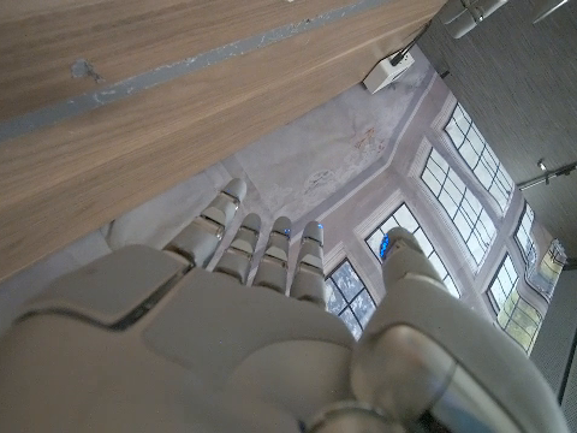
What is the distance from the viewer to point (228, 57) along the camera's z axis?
0.953 feet

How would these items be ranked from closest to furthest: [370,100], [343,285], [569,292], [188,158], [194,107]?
[194,107] → [188,158] → [343,285] → [370,100] → [569,292]

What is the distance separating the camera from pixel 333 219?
0.58m

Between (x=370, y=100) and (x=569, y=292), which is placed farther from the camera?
(x=569, y=292)

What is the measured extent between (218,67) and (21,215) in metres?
0.25

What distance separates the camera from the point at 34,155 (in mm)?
225

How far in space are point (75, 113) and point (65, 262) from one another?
27.4cm

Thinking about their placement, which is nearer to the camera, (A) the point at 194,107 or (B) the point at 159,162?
(A) the point at 194,107

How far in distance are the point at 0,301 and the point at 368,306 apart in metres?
0.59

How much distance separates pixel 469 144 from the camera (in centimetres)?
86.8

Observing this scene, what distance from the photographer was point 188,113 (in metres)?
0.33

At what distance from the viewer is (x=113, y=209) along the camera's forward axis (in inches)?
15.78

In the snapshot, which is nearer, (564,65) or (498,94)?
(564,65)

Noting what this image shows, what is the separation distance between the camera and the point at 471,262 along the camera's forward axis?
716 millimetres

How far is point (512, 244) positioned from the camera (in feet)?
2.69

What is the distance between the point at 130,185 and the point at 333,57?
0.39 metres

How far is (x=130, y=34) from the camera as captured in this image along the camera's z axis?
0.644ft

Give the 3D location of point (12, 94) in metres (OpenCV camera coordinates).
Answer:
(-0.181, -0.074, 0.176)

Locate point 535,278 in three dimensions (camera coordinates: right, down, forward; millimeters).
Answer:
(747, 174, 814)

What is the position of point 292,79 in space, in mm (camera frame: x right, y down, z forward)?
(6, -208, 449)

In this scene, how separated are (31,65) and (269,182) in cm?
40.6

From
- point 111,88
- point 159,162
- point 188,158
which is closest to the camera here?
point 111,88

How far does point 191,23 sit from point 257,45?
102 millimetres
